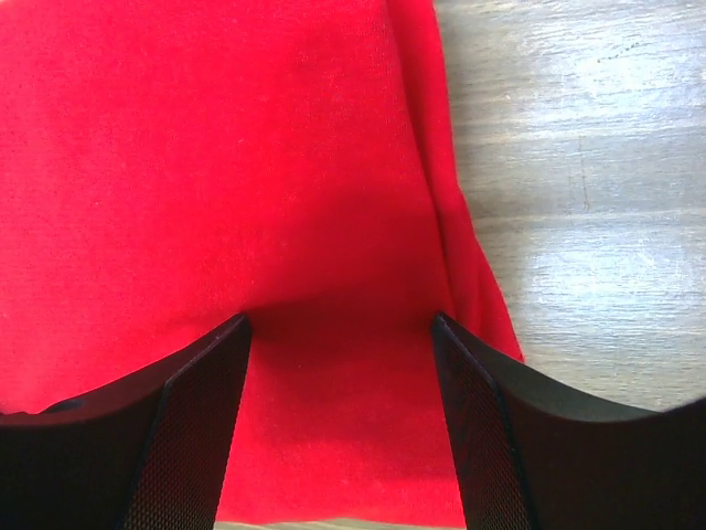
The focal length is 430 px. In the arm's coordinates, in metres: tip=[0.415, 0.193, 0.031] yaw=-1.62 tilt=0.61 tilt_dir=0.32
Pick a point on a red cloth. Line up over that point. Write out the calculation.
Red cloth: at (212, 160)
Going straight down, the gripper lands at: (338, 324)
Gap right in the picture ≈ -0.040 m
Gap up in the picture ≈ 0.055 m
Picture right, in the arm's axes = (cos(yaw), sin(yaw)) = (cos(-1.62), sin(-1.62)) = (-0.049, -0.999)
Picture up, in the arm's axes = (-sin(yaw), cos(yaw)) = (0.999, -0.049)
Move = gap right × picture right + gap up × picture up = -0.040 × (-0.049, -0.999) + 0.055 × (0.999, -0.049) = (0.057, 0.037) m
Goal = tip + move = (0.415, 0.193) + (0.057, 0.037) = (0.472, 0.230) m
Length of the move = √(0.057² + 0.037²) = 0.068 m
Lined up before the move (within 0.02 m)? 0.068 ≥ 0.02, so no
